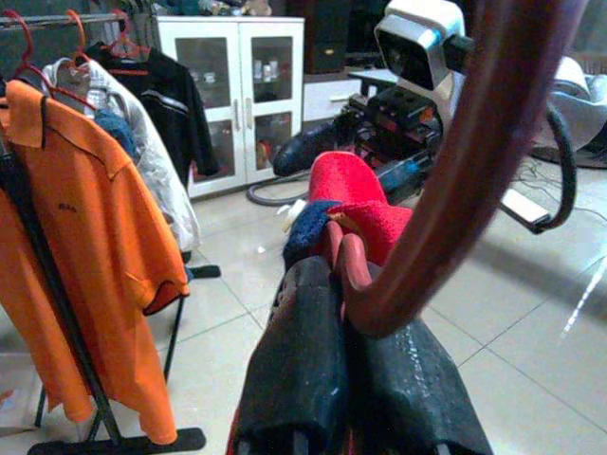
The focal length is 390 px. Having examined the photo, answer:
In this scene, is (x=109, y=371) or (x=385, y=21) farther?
(x=109, y=371)

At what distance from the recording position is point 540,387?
101.2 cm

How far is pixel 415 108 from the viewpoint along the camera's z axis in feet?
0.788

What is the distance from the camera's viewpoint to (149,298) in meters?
0.581

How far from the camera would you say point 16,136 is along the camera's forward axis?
1.772ft

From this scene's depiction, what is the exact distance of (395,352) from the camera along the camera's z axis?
0.063 meters

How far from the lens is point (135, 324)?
0.653 metres

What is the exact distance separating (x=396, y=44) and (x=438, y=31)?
0.078 ft

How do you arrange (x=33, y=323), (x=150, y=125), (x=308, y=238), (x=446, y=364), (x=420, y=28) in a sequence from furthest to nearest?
(x=150, y=125), (x=33, y=323), (x=420, y=28), (x=308, y=238), (x=446, y=364)

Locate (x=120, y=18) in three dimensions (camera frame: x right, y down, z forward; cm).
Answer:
(-49.5, -56.7, 102.4)

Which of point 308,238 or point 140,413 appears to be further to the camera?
point 140,413

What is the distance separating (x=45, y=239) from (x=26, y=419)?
0.575m

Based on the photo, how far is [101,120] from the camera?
1.954 ft

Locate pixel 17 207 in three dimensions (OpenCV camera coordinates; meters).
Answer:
(-0.437, -0.034, 0.582)

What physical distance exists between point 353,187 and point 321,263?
72 mm

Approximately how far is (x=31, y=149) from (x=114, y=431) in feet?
2.114

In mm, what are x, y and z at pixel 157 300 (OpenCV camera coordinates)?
(-226, 109, 589)

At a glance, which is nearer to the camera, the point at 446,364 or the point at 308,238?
the point at 446,364

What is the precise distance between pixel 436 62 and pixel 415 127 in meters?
0.039

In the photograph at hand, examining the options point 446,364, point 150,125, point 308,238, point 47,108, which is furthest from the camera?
point 150,125

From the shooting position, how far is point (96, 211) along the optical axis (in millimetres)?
565

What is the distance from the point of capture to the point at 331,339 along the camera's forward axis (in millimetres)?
64

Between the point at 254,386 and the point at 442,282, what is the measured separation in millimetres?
34
